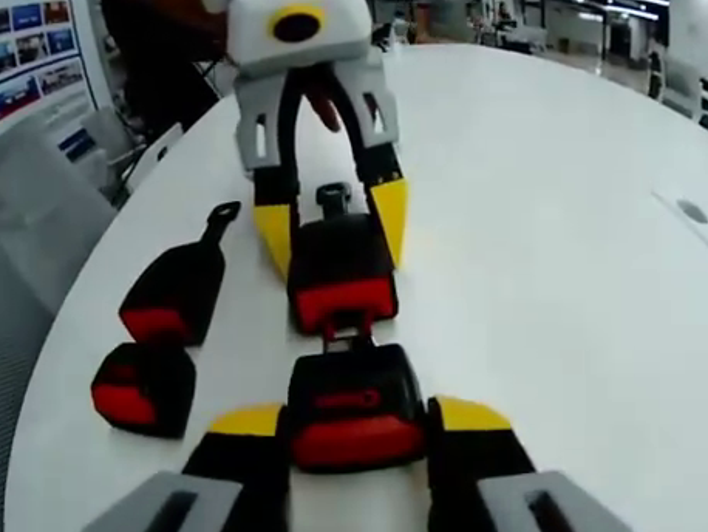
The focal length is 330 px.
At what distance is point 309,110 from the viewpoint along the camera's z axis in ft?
1.628

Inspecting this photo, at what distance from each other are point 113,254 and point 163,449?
8.80 inches

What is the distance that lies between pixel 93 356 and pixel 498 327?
0.828 ft

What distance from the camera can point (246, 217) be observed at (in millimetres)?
261

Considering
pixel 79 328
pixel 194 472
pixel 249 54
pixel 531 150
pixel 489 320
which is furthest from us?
pixel 531 150

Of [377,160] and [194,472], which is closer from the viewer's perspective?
[194,472]

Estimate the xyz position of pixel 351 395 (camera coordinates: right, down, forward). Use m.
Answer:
(-0.001, 0.045, 0.107)

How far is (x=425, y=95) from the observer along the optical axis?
0.494m

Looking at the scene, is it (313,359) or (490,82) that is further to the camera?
(490,82)

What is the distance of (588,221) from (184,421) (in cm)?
28.6

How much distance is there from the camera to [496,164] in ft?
0.901

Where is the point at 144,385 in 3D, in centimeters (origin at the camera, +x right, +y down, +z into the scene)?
(-9.1, 5.3, 11.4)

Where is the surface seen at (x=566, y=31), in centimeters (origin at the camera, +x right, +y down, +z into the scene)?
(360.5, -389.5, 351.2)

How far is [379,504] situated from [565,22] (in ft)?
20.964

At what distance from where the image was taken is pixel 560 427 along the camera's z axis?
10.5 centimetres

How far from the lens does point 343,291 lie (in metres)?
0.148

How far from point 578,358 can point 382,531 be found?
0.384ft

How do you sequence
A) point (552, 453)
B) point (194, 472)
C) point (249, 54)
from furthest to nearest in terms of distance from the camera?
point (249, 54) → point (552, 453) → point (194, 472)

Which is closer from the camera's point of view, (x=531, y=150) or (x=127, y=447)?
(x=127, y=447)

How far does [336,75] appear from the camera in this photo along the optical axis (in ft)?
0.536

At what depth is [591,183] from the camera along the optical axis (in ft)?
0.778

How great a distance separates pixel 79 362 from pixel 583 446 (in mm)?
294

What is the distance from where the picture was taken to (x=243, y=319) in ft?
0.581
